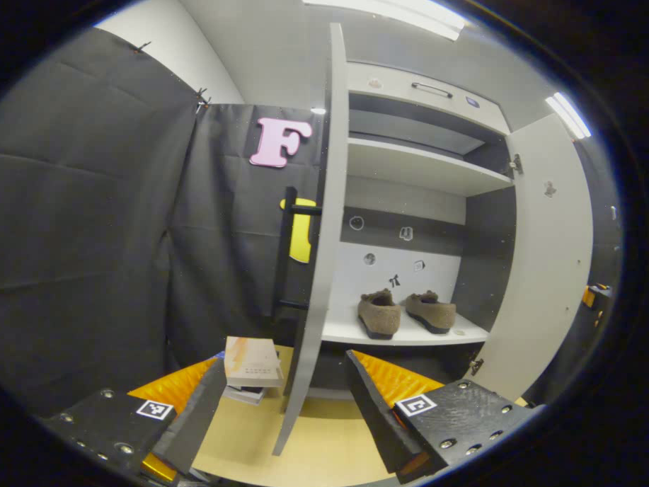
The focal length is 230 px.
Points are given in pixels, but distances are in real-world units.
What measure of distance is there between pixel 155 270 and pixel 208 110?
996 millimetres

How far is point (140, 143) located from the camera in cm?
57.3

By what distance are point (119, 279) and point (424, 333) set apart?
38.71 inches

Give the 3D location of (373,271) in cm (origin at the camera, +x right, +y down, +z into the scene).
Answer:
(16.2, 10.1, 72.4)

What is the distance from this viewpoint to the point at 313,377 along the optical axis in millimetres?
508

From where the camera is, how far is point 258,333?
3.225 ft

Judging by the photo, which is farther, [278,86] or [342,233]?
[278,86]

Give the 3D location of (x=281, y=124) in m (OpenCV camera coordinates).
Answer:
(-0.201, -0.736, 1.064)

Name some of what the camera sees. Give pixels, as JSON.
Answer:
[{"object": "wooden table", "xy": [318, 442]}]

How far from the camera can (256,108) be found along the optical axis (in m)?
1.04

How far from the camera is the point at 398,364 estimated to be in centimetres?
61.5

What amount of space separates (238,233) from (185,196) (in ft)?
1.10

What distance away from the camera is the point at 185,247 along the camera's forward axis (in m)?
0.89

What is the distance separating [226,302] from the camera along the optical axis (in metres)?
0.94

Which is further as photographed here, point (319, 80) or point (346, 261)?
point (319, 80)

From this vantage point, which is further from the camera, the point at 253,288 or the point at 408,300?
the point at 253,288

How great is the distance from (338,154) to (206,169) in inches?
38.81

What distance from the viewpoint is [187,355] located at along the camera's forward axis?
2.901 feet
